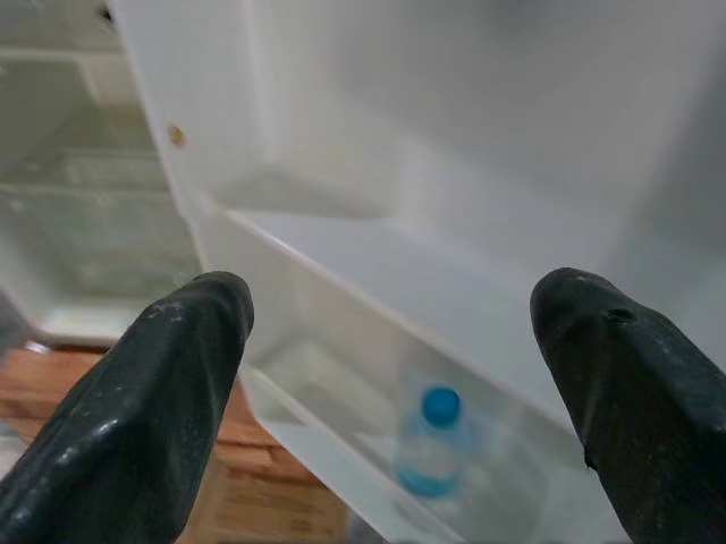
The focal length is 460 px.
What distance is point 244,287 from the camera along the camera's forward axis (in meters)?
0.101

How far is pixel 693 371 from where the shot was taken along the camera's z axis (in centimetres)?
6.4

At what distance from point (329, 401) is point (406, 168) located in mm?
312

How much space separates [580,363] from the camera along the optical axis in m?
0.084

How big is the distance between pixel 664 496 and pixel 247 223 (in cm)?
33.6

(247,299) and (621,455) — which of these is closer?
(621,455)

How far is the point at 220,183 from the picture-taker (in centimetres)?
38.0

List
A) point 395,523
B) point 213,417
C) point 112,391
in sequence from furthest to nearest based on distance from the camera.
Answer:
point 395,523 → point 213,417 → point 112,391

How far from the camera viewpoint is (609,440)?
0.248 feet

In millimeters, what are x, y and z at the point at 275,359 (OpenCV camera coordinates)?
(-101, 96, 512)

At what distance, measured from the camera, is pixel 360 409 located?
52.2 cm

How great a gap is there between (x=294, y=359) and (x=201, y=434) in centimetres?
45.6

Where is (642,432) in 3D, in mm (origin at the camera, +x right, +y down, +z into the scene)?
(40, 23, 67)

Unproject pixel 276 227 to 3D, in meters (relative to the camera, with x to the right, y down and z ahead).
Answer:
(-0.070, -0.036, 0.359)

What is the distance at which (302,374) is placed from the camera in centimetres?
53.1

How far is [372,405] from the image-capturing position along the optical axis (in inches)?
19.98

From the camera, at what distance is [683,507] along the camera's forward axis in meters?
0.060

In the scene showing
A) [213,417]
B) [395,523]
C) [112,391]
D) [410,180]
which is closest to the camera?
[112,391]

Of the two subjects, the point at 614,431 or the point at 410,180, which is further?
the point at 410,180

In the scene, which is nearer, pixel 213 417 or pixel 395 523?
pixel 213 417

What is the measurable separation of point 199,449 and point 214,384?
1.1 cm
